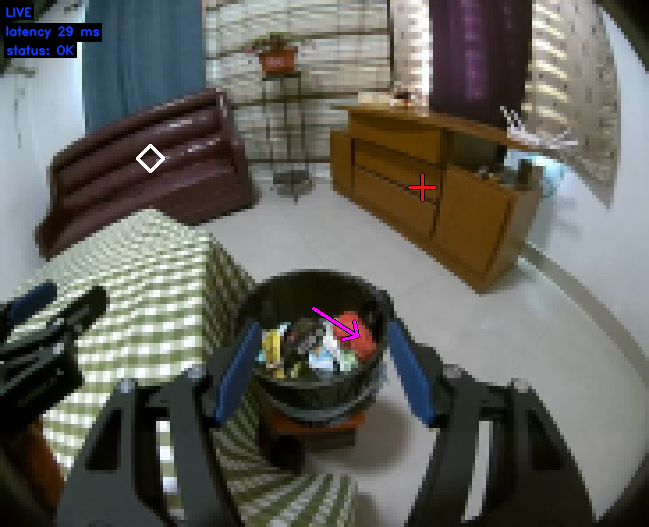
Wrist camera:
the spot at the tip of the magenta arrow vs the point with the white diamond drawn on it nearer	the spot at the tip of the magenta arrow
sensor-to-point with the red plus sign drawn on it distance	1.061 m
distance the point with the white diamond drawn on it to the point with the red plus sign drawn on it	2.010 m
